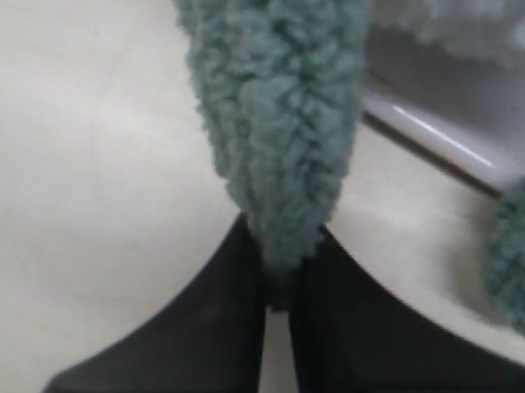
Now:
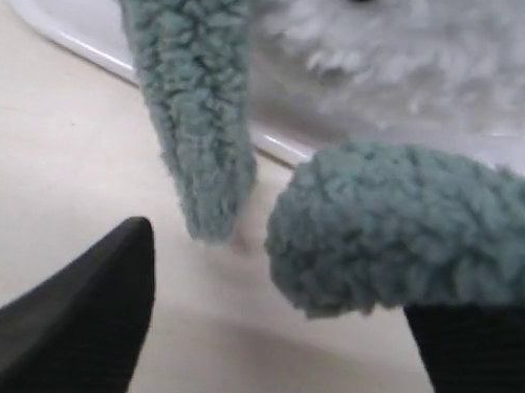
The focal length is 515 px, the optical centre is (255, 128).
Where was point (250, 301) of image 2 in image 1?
hidden
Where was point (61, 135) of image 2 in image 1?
[75, 48]
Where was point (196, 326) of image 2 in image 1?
hidden
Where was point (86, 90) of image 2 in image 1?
out of view
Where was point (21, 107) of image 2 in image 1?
[27, 9]
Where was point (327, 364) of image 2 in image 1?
hidden
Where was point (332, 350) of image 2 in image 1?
hidden
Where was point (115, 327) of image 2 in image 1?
on the gripper
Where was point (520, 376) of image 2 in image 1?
on the gripper
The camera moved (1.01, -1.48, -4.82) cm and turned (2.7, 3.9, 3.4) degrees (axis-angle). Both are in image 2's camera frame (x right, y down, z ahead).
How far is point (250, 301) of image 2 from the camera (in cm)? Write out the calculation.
Same point in image 1: hidden, so can't triangulate
Estimated depth ≈ 17.7 cm
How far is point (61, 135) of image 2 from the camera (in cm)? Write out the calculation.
Same point in image 1: (75, 48)
Lens distortion: small
Without the rotation = (75, 48) rotated by (-2.7, -3.9, -3.4) degrees = (32, 83)
Shift in y = 83 − 135 = -52 px
Pixels from centre = 83 − 128 = -45 px
Depth = (focal length × move down − pixels from centre × move ahead) ÷ shift = (515 × (-1.48) − (-45) × (-4.82)) ÷ (-52) = (-762.2 − 216.9) ÷ (-52) = -979.1 ÷ (-52) = 18.8 cm
